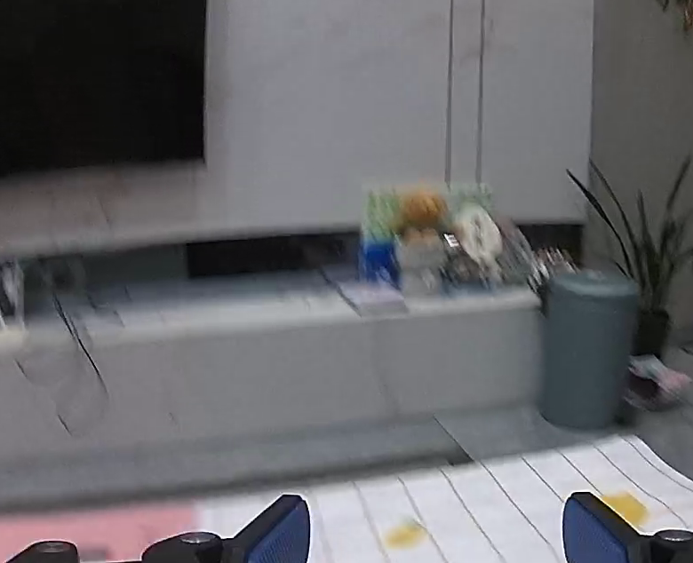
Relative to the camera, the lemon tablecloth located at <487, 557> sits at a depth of 55.6 cm.
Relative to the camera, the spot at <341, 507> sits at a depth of 65.1 cm.
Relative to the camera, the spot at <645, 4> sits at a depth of 195.9 cm.
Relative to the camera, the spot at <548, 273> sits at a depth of 177.0 cm.
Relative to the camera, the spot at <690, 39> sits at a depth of 202.0 cm.
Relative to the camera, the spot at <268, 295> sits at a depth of 189.4 cm.
